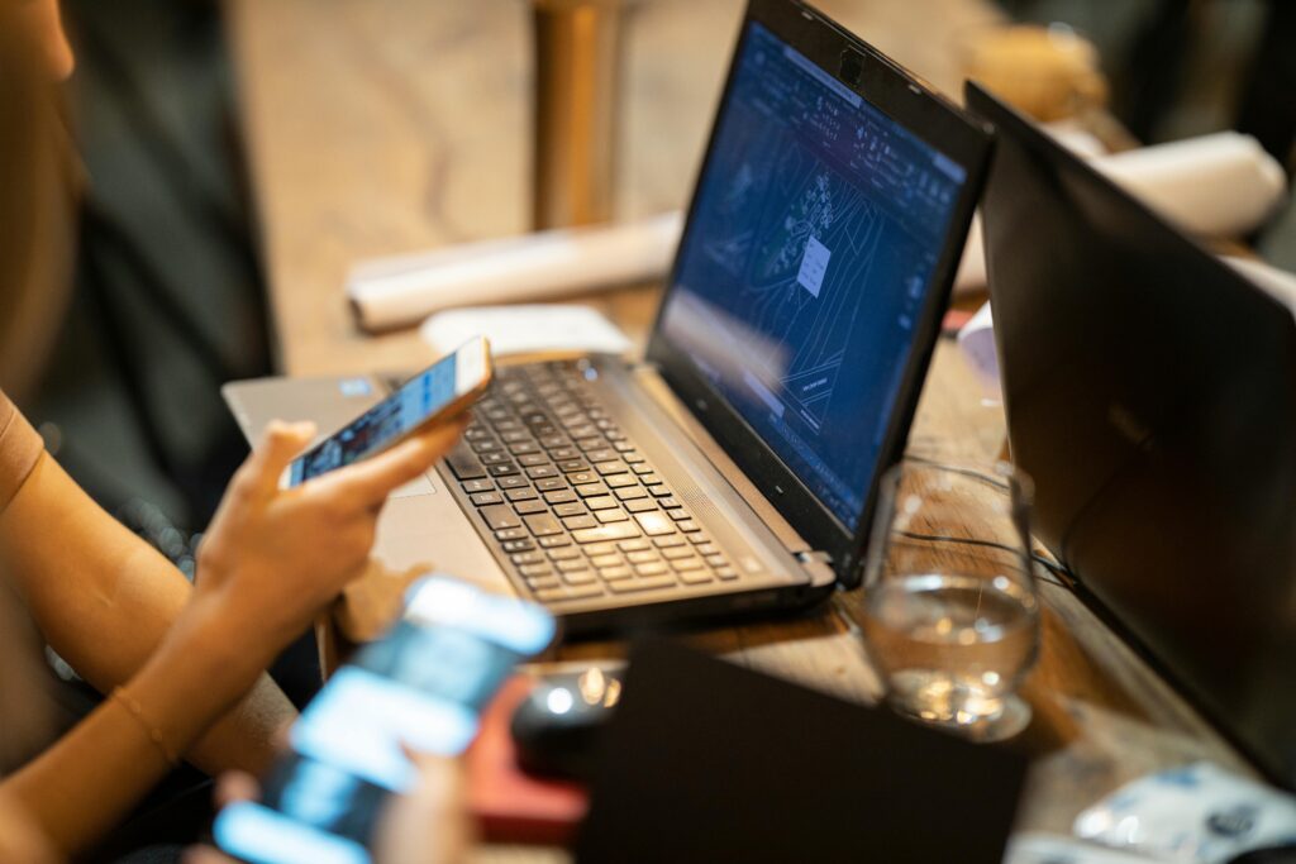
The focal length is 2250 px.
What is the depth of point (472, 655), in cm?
106.9
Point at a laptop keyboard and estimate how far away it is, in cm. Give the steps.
Position in the image: (576, 493)
Edges: (480, 402), (703, 587)
Apparent size = √((703 − 480)² + (587 − 402)²) = 290 px
Real size ≈ 17.1 cm
Depth = focal length × real size / apparent size = 2250 × 17.1 / 290 = 132.7 cm
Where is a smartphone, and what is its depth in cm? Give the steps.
Position in the image: (403, 411)
Edges: (281, 483), (489, 359)
Apparent size = √((489 − 281)² + (483 − 359)²) = 242 px
Real size ≈ 13.3 cm
Depth = focal length × real size / apparent size = 2250 × 13.3 / 242 = 123.7 cm
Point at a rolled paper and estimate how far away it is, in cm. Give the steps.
Position in the image: (511, 270)
Edges: (348, 295), (679, 240)
Apparent size = √((679 − 348)² + (295 − 240)²) = 336 px
Real size ≈ 25.1 cm
Depth = focal length × real size / apparent size = 2250 × 25.1 / 336 = 168.1 cm
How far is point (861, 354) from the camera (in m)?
1.259
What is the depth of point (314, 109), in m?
2.080
